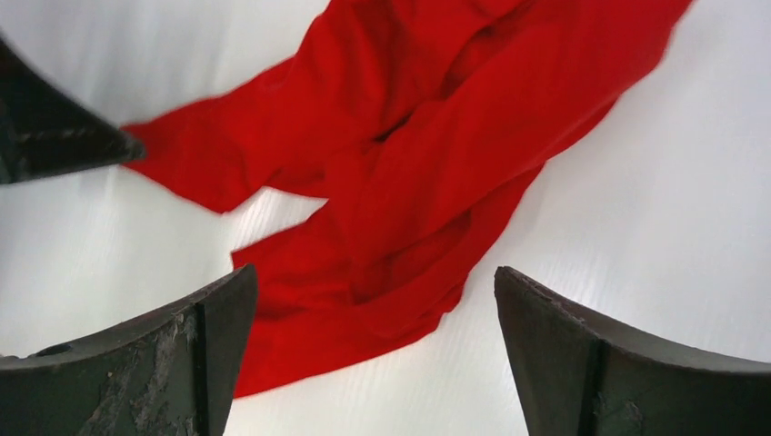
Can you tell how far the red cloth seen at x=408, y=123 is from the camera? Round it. roughly 11 inches
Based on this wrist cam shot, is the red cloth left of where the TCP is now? no
